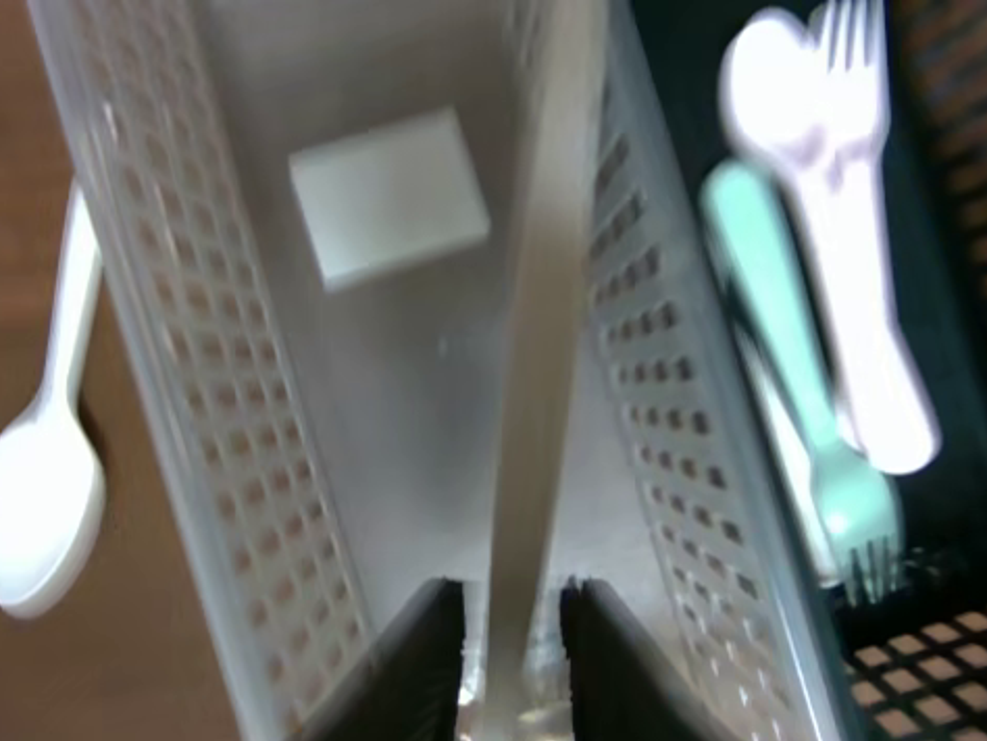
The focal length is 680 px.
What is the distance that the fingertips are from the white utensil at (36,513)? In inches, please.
8.4 in
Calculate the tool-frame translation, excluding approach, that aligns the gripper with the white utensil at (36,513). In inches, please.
left by 6.4 in, then down by 2.9 in
